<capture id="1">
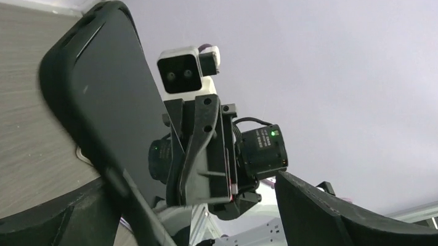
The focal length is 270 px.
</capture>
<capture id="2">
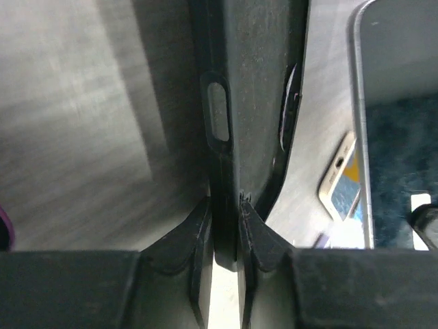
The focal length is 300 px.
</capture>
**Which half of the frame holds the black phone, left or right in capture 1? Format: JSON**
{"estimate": "left"}

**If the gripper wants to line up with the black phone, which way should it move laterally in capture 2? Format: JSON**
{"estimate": "right"}

